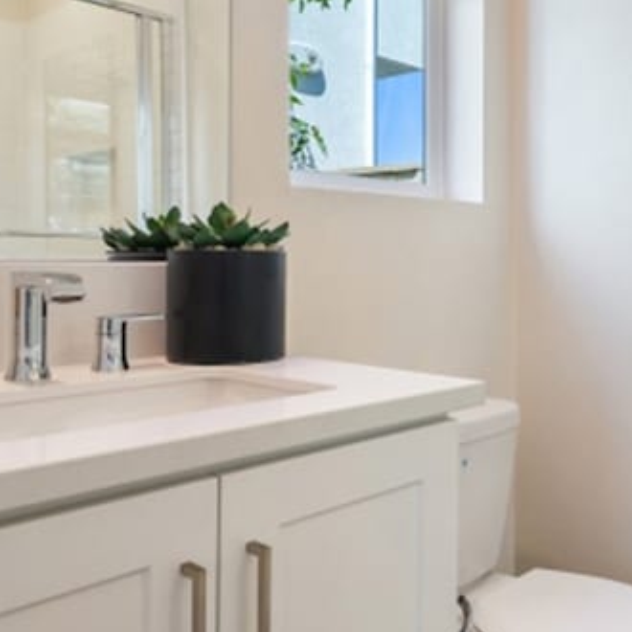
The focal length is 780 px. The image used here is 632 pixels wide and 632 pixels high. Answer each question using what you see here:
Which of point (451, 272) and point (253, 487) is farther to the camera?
point (451, 272)

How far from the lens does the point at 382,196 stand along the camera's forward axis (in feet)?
5.33

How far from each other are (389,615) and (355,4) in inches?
54.6

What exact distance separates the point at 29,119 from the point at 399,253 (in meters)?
0.78

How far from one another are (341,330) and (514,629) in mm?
627

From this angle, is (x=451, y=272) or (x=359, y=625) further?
(x=451, y=272)

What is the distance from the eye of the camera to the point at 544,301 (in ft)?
6.25

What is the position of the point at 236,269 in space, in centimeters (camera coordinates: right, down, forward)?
(-11, -7, 116)

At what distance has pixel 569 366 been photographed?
1858 millimetres

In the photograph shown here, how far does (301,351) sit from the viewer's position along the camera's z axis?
4.93 feet

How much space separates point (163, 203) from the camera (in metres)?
1.37

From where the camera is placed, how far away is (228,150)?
1.38 m

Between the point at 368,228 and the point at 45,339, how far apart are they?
2.41 feet

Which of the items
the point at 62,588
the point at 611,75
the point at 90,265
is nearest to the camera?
the point at 62,588

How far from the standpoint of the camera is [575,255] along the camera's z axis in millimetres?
1832

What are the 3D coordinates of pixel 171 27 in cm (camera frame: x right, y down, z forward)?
(-25, -50, 135)

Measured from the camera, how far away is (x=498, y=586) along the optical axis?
4.89 feet

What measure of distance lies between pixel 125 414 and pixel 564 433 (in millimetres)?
1191

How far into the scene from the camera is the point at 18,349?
3.50 feet

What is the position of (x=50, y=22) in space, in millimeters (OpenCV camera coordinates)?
(-402, -452, 1216)

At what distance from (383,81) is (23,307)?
112 centimetres

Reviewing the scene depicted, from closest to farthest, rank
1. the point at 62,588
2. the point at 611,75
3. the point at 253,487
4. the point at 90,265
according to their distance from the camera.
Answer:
the point at 62,588 → the point at 253,487 → the point at 90,265 → the point at 611,75

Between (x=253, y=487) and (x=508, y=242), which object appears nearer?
(x=253, y=487)
